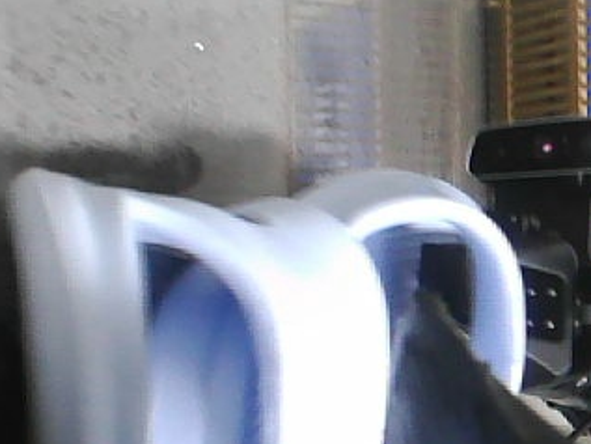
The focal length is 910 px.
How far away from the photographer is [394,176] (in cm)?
23.7

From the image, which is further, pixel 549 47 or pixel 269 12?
pixel 549 47

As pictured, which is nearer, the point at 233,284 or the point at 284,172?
the point at 233,284

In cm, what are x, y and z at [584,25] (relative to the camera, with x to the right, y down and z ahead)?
(41.0, -28.1, 133.3)

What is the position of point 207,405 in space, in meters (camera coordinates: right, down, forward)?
(-0.015, 0.031, 0.153)

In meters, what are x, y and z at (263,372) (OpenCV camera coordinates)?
(-0.005, 0.022, 0.135)

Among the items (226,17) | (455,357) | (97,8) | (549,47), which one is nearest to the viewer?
(455,357)

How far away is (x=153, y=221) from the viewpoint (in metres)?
0.133

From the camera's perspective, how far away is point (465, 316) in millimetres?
250

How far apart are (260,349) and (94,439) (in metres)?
0.030

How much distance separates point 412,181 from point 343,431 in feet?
0.327

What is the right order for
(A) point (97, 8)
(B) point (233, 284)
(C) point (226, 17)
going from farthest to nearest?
(C) point (226, 17) > (A) point (97, 8) > (B) point (233, 284)

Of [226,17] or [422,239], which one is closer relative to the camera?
[422,239]

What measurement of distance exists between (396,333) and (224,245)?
0.103 ft

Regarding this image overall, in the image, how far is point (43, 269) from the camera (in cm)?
11.9

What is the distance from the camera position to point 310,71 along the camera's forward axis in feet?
1.467

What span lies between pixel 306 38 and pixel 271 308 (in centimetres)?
32.3

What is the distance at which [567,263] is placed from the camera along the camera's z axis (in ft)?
1.172

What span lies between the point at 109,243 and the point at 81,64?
0.112m

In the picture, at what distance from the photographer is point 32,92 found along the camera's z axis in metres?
0.202

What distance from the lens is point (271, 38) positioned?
38.5 cm

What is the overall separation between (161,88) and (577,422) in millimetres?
322

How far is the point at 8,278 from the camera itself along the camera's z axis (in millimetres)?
192
